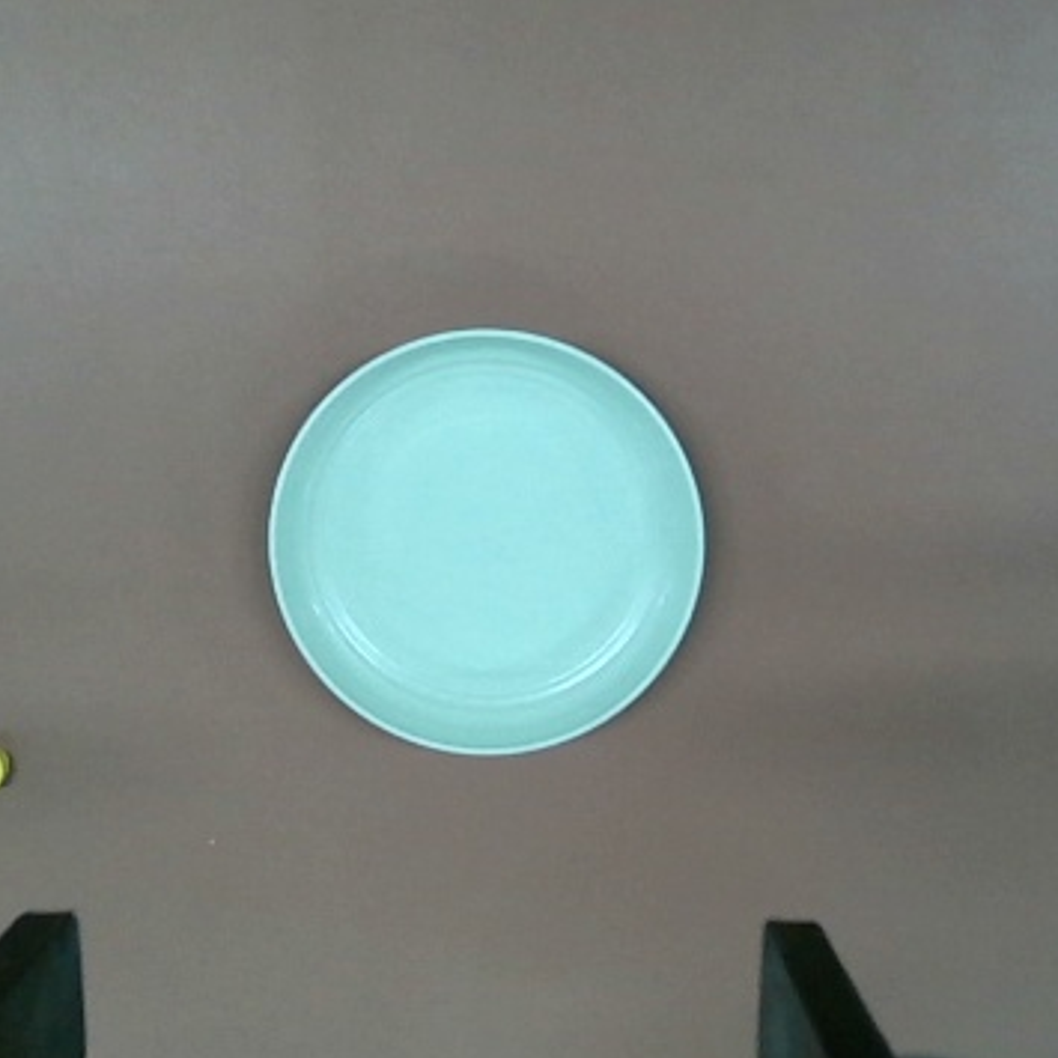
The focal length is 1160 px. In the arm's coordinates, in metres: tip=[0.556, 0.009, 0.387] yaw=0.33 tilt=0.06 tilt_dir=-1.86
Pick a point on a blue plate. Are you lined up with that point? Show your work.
Blue plate: pixel (484, 520)
Where the gripper would land: (504, 520)
Offset right in the image ≈ -0.009 m
Offset up in the image ≈ 0.000 m
Image right, in the arm's axes = (cos(yaw), sin(yaw)) = (cos(0.33), sin(0.33)) = (0.946, 0.324)
Image up, in the arm's axes = (-sin(yaw), cos(yaw)) = (-0.324, 0.946)
Move = offset right × image right + offset up × image up = -0.009 × (0.946, 0.324) + 0.000 × (-0.324, 0.946) = (-0.009, -0.003) m
New position = tip + move = (0.556, 0.009) + (-0.009, -0.003) = (0.547, 0.006) m
Distance to move = √((-0.009)² + (-0.003)²) = 0.009 m
Lined up (within 0.02 m)? 0.009 < 0.02, so yes
